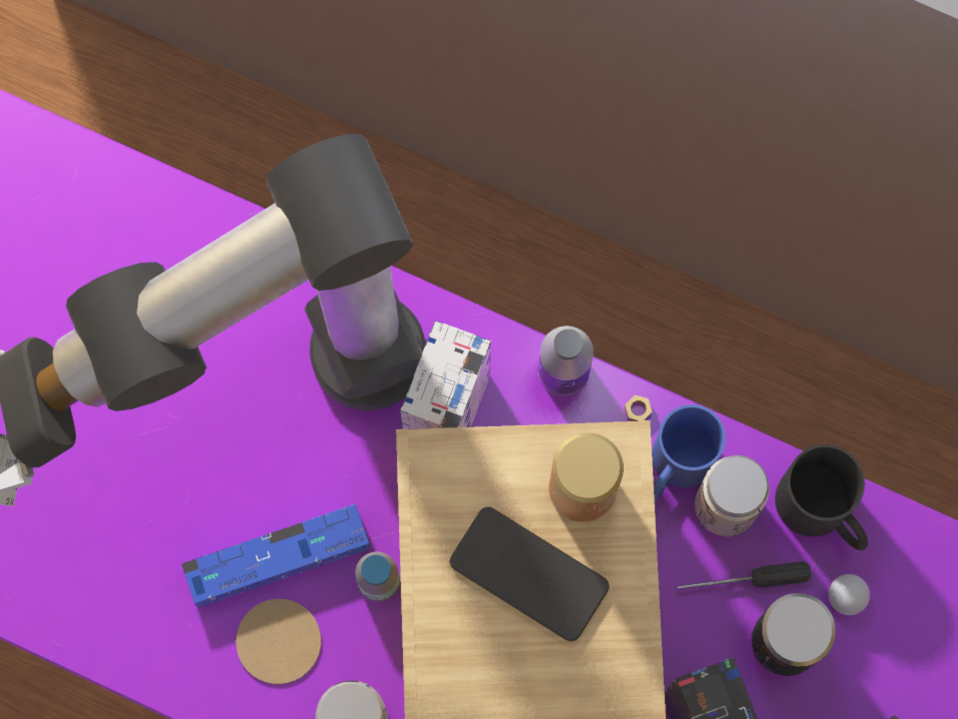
* **estimated depth of the jar at <731, 495>:** 2.57 m
* **estimated depth of the spot at <422, 436>:** 2.48 m
* **estimated depth of the mug at <687, 446>:** 2.71 m
* **estimated depth of the bottle at <377, 576>:** 2.59 m
* **estimated depth of the spot at <740, 456>:** 2.58 m
* **estimated depth of the spot at <309, 334>:** 2.74 m
